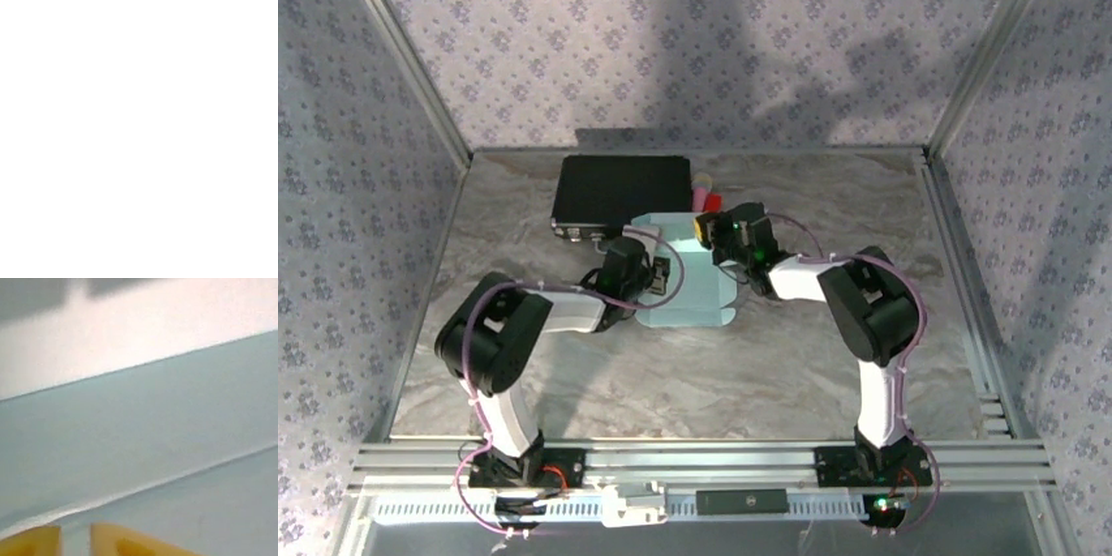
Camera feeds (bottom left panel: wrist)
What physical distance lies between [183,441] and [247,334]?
0.050 meters

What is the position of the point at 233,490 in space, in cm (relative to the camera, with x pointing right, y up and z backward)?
(2.8, -2.2, -16.6)

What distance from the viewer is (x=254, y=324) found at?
188 millimetres

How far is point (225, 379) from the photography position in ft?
0.596

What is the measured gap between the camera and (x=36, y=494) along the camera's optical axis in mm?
147

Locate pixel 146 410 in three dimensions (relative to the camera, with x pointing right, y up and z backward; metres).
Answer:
(0.002, 0.002, -0.168)

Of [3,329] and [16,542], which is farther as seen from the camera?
[3,329]

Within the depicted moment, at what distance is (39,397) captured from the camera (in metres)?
0.159

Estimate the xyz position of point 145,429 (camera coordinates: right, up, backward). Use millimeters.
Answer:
(2, -4, -165)

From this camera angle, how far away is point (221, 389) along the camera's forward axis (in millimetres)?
179

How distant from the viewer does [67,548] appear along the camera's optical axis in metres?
0.144

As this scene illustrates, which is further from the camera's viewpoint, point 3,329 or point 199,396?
point 199,396

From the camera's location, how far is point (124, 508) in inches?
6.04

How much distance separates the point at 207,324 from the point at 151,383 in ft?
0.089

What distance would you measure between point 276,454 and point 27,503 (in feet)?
0.264

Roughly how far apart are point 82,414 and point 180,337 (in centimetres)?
4.2

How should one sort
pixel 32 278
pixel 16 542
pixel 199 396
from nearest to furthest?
1. pixel 16 542
2. pixel 32 278
3. pixel 199 396

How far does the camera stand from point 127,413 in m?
0.165

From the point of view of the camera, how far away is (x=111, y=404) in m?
0.165

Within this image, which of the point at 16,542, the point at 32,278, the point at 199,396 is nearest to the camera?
the point at 16,542

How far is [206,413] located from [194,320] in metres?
0.030

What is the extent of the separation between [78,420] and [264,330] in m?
0.078
